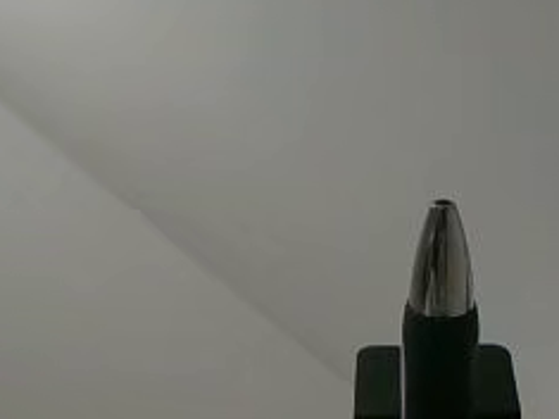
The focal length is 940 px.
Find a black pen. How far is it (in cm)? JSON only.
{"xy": [431, 360], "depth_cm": 14.8}
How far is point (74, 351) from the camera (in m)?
0.84
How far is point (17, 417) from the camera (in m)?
0.80
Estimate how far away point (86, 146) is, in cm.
90.0
